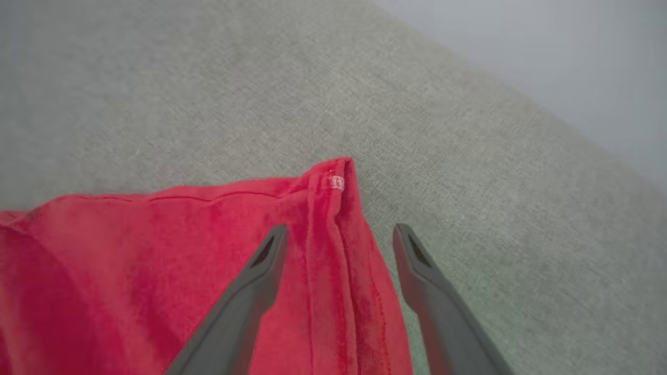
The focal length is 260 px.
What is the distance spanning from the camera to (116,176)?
0.169m

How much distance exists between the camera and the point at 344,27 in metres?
0.197

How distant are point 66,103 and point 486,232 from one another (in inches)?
12.54

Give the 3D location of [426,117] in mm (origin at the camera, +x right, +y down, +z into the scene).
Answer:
(59, -58, 164)

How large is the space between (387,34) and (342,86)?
0.062 m

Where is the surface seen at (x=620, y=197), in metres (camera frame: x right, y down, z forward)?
(0.165, -0.007, 0.141)

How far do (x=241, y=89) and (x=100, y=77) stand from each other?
12.8 centimetres

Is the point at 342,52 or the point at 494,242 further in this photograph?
the point at 342,52

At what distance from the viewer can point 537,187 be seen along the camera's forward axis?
0.473ft

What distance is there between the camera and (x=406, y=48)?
0.610 ft

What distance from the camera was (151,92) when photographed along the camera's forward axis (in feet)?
0.620

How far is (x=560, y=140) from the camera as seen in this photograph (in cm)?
15.5

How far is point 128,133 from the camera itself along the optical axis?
0.180m

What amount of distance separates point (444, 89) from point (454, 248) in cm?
10.8

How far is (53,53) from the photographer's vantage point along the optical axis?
22.2 centimetres

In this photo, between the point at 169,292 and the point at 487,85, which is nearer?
the point at 169,292

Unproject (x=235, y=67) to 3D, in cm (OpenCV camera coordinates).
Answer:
(-7.2, -10.4, 18.8)

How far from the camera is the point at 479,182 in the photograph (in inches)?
5.78

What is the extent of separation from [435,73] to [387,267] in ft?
0.451

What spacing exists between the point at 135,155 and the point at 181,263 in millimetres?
88

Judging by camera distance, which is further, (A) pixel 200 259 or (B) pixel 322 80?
(B) pixel 322 80
